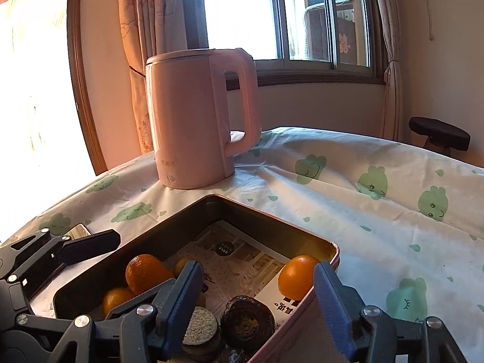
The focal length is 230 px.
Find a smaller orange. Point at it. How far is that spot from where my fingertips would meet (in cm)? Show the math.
Where the fingertips would meet: at (258, 268), depth ≈ 12.9 cm
Smaller orange: at (297, 277), depth ≈ 15.6 cm
Forward = object depth - fingertip depth = 15.6 - 12.9 = 2.7 cm
Right of the fingertips ≈ 2.8 cm
Down from the fingertips ≈ 1.5 cm
Distance = sqrt(forward^2 + right^2 + down^2) = sqrt(2.7^2 + 2.8^2 + 1.5^2) = 4.2 cm
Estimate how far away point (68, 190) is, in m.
0.803
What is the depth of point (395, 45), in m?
1.403
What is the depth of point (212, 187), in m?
0.350
